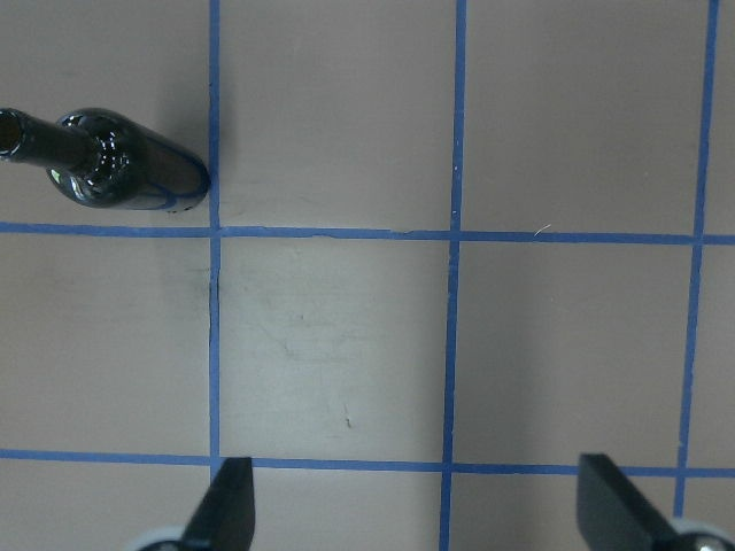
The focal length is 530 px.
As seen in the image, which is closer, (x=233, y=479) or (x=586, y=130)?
(x=233, y=479)

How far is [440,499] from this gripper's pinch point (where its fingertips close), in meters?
0.431

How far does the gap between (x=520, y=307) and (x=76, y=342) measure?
0.454m

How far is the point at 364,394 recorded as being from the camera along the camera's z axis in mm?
543

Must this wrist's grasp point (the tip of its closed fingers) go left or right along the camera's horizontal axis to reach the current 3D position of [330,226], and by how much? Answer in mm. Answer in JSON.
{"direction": "left", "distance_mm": 54}

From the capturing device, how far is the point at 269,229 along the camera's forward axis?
1.746ft

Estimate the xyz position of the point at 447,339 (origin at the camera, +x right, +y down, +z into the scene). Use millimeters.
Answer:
(75, 65, 537)

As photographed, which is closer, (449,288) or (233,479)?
(233,479)

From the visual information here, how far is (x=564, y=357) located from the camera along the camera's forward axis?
0.536 meters

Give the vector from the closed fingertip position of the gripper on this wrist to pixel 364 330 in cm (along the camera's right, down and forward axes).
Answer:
(-2.0, -0.2, 37.7)

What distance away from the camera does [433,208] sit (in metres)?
0.527

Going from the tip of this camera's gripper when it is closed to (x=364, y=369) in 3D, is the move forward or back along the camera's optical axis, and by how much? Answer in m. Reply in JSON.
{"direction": "forward", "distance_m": 0.380}

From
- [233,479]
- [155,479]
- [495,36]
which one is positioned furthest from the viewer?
[155,479]

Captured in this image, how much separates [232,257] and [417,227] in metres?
0.188

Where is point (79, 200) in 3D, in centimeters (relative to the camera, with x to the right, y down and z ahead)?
(-20.7, -5.3, 37.5)

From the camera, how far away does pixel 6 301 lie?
54.2 cm

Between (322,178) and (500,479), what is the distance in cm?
35.7

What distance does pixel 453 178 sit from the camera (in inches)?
20.66

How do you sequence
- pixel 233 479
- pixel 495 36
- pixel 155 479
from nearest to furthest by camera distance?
1. pixel 233 479
2. pixel 495 36
3. pixel 155 479

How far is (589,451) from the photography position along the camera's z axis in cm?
54.3

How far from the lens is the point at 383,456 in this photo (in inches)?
21.54

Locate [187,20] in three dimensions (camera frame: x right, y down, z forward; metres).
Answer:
(-0.180, -0.249, 0.517)

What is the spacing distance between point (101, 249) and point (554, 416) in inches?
19.25

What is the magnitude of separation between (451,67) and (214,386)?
39.8 cm

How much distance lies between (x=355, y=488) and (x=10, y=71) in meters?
0.545

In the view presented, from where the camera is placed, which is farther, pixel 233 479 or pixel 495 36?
pixel 495 36

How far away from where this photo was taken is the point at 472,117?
0.520 metres
